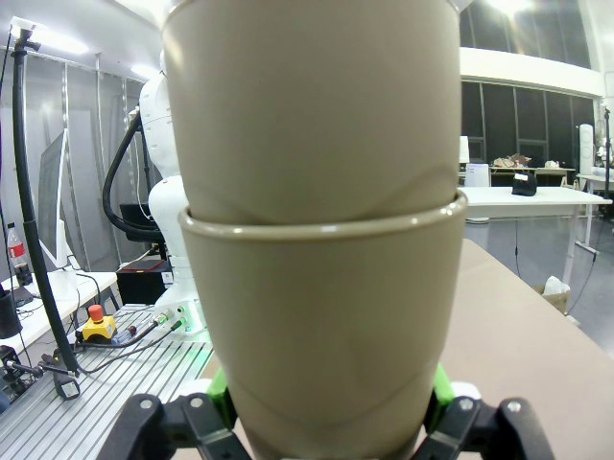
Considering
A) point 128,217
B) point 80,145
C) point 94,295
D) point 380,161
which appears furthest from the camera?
point 80,145

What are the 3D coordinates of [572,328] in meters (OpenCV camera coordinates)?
(0.444, 0.144, 0.442)

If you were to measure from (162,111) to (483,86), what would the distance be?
596.0cm

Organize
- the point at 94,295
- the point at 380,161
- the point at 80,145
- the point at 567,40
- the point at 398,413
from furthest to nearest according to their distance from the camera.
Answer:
the point at 567,40
the point at 80,145
the point at 94,295
the point at 398,413
the point at 380,161

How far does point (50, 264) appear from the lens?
2.978 feet

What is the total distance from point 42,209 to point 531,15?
708.4 cm

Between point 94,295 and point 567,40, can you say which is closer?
point 94,295

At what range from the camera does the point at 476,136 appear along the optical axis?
17.360 feet

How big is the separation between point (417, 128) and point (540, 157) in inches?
269.61

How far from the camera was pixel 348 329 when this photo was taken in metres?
0.070

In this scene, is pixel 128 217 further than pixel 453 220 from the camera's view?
Yes

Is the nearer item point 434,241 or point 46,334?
point 434,241

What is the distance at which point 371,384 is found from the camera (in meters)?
0.077

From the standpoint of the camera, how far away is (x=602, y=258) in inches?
108.82

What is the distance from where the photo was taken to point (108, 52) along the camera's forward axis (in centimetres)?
316.8

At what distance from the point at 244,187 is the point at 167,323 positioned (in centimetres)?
84.8

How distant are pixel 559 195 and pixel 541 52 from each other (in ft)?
15.968

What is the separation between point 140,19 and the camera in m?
2.643

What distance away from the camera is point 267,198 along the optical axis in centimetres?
6.4

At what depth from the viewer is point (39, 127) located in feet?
8.747

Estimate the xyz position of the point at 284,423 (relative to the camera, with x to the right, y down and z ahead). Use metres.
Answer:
(-0.006, 0.049, 0.085)

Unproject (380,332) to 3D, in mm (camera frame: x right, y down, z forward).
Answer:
(16, 19, 71)

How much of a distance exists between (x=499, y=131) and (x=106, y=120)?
6.189 meters
